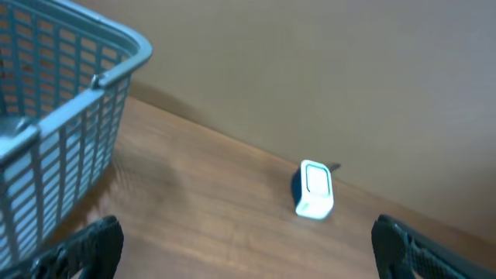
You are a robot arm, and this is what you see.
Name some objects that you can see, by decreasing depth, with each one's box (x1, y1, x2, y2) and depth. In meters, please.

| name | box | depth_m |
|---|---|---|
| small white and black device | [291, 160, 339, 219] | 0.614 |
| blue plastic basket | [0, 0, 152, 268] | 0.440 |

